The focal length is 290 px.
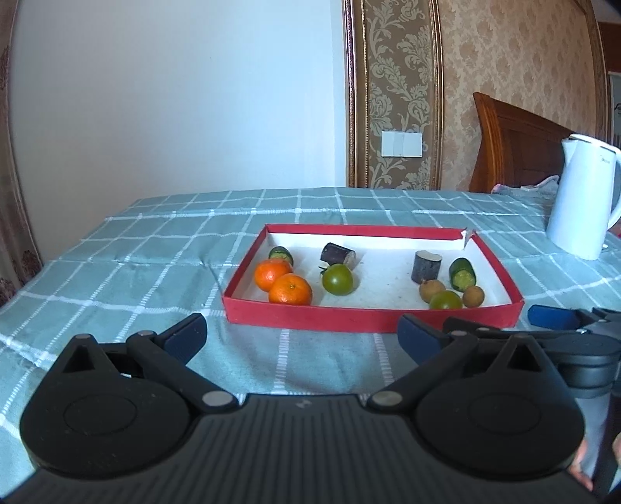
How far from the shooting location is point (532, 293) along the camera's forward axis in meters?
0.290

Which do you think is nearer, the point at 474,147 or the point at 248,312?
the point at 248,312

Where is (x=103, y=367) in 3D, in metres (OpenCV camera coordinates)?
(-0.058, 0.036, 0.064)

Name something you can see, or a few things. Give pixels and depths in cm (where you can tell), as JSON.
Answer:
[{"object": "green tomato", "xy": [337, 278], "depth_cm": 30.3}, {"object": "white electric kettle", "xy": [586, 198]}, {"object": "curtain", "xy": [14, 232]}, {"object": "wooden headboard", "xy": [512, 149], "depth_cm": 99.0}, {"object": "red tray", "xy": [369, 318], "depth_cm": 24.7}]

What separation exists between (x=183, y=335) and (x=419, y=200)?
2.071 ft

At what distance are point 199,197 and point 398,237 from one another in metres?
0.505

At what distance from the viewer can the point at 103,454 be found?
0.034 m

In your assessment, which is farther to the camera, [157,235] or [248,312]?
[157,235]

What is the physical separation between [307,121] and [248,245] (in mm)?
622

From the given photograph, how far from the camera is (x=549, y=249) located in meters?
0.394

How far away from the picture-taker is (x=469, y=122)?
1.009 m

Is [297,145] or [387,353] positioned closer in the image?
[387,353]

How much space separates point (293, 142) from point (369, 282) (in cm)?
70.0

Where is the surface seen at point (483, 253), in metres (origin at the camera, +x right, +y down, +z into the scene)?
(0.250, 0.012, 0.343)

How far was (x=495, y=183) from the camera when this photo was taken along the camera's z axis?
0.974m

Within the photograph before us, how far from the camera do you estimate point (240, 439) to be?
4.6cm

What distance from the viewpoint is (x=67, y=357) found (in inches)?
2.50

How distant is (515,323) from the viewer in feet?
0.784
